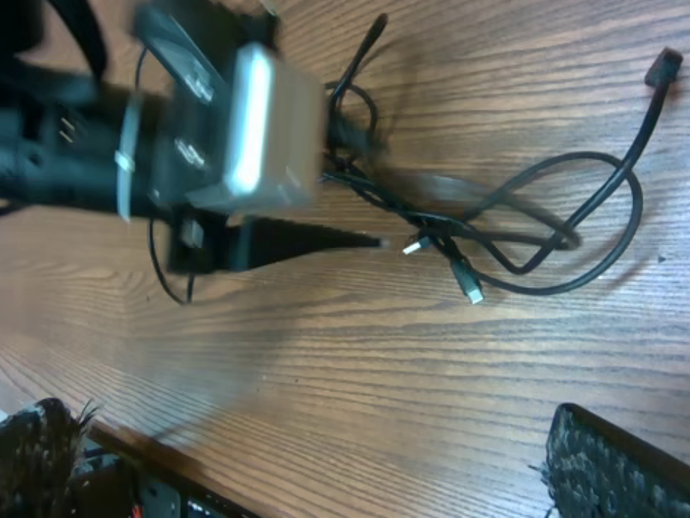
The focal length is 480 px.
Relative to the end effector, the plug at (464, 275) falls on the right.
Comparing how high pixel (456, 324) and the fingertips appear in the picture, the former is higher.
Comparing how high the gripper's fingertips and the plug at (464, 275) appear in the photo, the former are lower.
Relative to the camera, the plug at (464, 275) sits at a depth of 295 millimetres.
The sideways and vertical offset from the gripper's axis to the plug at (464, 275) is 89 millimetres to the right and 65 millimetres down.
